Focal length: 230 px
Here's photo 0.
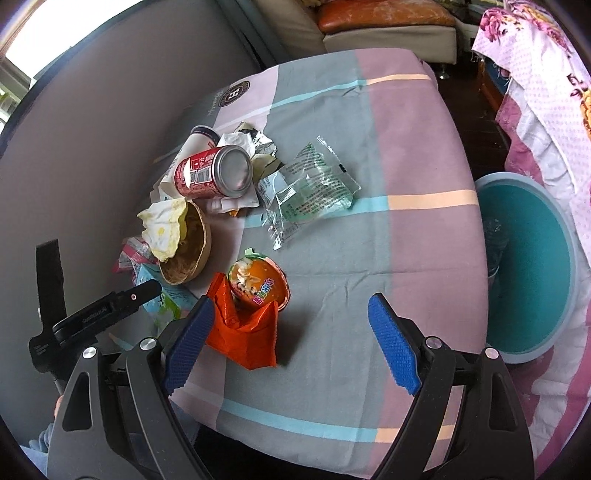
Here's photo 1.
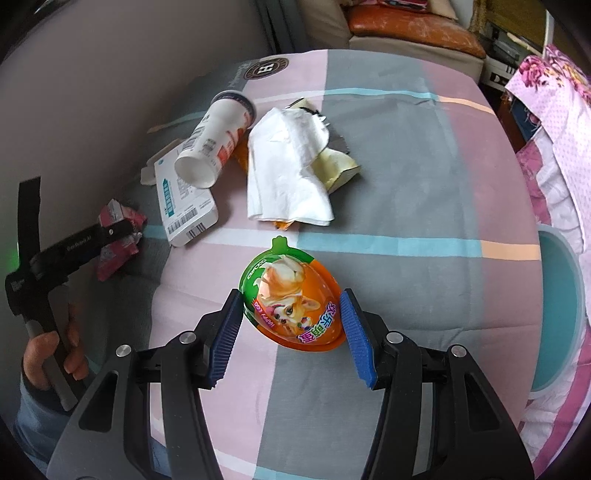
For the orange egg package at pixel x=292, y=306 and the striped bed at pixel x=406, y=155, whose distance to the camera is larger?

striped bed

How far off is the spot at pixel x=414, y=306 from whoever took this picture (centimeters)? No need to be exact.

14

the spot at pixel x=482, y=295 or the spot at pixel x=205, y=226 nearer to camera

spot at pixel x=482, y=295

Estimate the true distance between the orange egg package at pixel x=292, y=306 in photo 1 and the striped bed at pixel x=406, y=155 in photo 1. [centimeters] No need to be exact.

18

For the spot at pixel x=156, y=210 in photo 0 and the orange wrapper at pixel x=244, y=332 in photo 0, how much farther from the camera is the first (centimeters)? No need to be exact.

11

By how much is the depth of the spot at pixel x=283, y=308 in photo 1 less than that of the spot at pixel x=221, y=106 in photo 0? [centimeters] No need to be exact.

30

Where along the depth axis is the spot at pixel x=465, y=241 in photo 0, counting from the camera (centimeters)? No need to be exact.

16

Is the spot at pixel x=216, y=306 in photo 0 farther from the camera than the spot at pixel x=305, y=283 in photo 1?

yes

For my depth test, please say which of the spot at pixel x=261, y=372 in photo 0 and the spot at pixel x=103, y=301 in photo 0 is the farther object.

spot at pixel x=261, y=372 in photo 0

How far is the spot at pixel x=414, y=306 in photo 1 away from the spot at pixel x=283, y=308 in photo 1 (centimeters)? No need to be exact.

10

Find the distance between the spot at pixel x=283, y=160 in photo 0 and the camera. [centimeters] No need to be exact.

27

